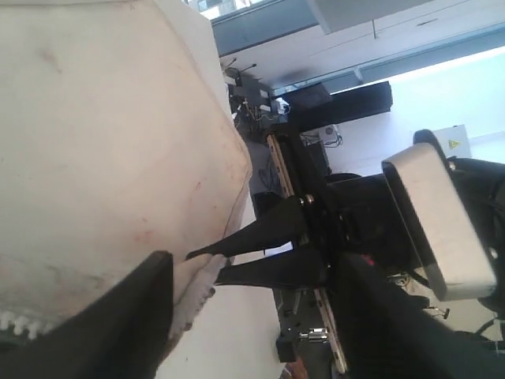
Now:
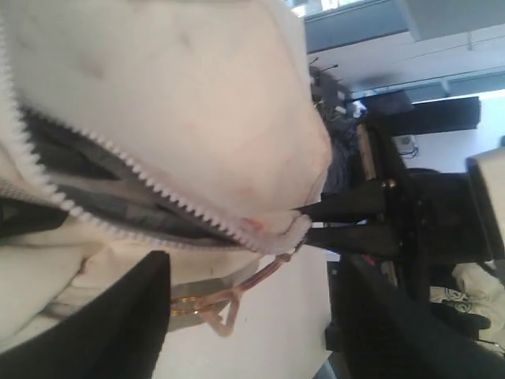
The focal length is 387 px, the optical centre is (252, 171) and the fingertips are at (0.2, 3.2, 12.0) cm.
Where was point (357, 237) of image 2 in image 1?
[282, 267]
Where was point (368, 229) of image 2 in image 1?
[293, 255]
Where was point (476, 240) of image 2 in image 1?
[403, 247]
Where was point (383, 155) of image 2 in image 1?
[299, 166]
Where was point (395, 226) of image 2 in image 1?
[319, 247]
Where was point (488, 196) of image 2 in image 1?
[409, 203]
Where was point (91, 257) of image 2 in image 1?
out of view
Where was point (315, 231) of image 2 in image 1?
[230, 272]
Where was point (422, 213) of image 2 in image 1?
[345, 228]
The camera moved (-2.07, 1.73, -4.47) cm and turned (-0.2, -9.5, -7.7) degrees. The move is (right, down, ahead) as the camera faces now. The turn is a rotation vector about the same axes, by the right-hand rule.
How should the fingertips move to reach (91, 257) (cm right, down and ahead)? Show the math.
Match in image 1: out of view, so can't triangulate
Depth ≈ 20.5 cm
Right of the camera = (x − centre x) × depth ÷ focal length = (91 − 252) × 20.5 ÷ 387 = -8.5 cm
Down from the camera = (y − centre y) × depth ÷ focal length = (257 − 171) × 20.5 ÷ 387 = 4.6 cm
Offset = (right, down, depth) − fingertips = (-8.5, 4.6, 20.5) − (0.2, 3.2, 12.0) = (-8.7, 1.4, 8.5) cm
Would the fingertips close on that exact spot? no
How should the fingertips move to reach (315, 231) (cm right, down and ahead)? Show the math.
Match in image 1: (230, 272)
Lens distortion: small
Without the rotation = (230, 272) rotated by (0.2, 9.5, 7.7) degrees = (281, 271)
Parallax in y = 271 − 231 = 40 px
Pixels from centre = 271 − 171 = 100 px
Depth = (focal length × move down − pixels from centre × move ahead) ÷ parallax = (387 × 1.73 − 100 × (-4.47)) ÷ 40 = (669.51 − (-447)) ÷ 40 = 1116.51 ÷ 40 = 27.9 cm
Right of the camera = (x − centre x) × depth ÷ focal length = (315 − 252) × 27.9 ÷ 387 = 4.5 cm
Down from the camera = (y − centre y) × depth ÷ focal length = (231 − 171) × 27.9 ÷ 387 = 4.3 cm
Offset = (right, down, depth) − fingertips = (4.5, 4.3, 27.9) − (0.2, 3.2, 12.0) = (4.3, 1.1, 15.9) cm
Would the fingertips close on that exact spot? no
